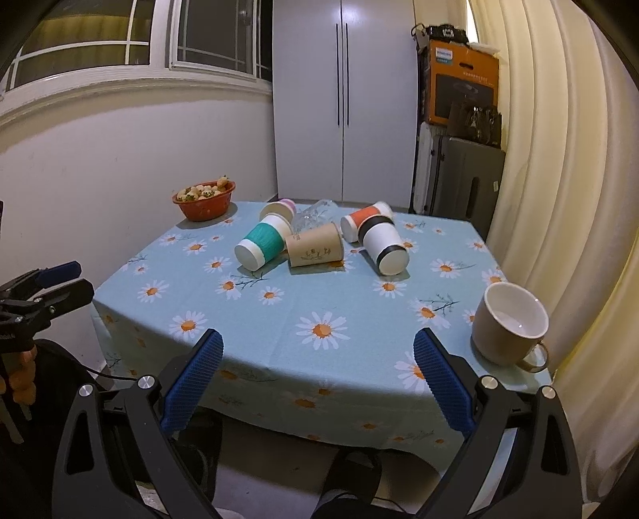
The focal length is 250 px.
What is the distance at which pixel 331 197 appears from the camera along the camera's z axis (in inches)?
71.25

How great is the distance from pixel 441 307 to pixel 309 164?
63.34 inches

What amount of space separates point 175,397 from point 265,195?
1.80 m

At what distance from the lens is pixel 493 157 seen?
2.982 ft

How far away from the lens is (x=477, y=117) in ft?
2.83

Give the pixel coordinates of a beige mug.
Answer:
(509, 329)

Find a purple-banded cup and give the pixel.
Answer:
(280, 208)

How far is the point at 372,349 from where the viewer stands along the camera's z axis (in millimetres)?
273

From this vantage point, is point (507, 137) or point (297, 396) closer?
point (297, 396)

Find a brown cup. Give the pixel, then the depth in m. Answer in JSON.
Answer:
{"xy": [316, 250], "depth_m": 0.393}

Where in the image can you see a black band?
(390,249)

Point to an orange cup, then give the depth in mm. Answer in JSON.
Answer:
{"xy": [358, 219], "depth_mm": 461}

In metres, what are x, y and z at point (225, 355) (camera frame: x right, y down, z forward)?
(-0.110, 0.108, 0.268)

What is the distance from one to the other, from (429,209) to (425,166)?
0.31m

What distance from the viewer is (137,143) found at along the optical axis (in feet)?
2.02

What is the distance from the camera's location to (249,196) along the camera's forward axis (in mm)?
1524

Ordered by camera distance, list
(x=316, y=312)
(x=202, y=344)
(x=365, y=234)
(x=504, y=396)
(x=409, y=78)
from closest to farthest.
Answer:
1. (x=504, y=396)
2. (x=202, y=344)
3. (x=316, y=312)
4. (x=365, y=234)
5. (x=409, y=78)

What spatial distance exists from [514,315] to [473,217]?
1068mm

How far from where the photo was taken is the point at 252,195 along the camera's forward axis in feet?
5.12

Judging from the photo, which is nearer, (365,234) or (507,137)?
(365,234)

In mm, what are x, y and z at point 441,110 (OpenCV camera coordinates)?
(706, -874, 1042)

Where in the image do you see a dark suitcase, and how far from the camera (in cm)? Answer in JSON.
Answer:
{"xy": [467, 180], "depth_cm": 101.7}

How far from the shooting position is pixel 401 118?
1.36 meters
